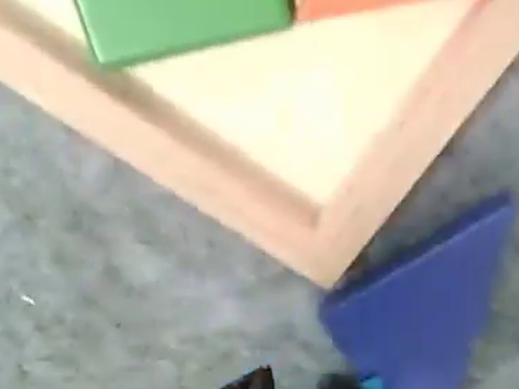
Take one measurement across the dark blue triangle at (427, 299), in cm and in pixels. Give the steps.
True size: about 2.7 cm
Opposite edges: (359, 276), (484, 319)
Size in pixels = sqrt((484 - 359)^2 + (319 - 276)^2) = 132 px
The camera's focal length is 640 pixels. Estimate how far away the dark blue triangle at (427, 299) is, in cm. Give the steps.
Distance = focal length * true size / size in pixels = 640 * 2.7 / 132 = 13.1 cm
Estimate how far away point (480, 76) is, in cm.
11.2
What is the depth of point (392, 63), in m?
0.117
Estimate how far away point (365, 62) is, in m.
0.117
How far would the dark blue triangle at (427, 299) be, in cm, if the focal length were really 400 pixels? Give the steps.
Distance = focal length * true size / size in pixels = 400 * 2.7 / 132 = 8.2 cm
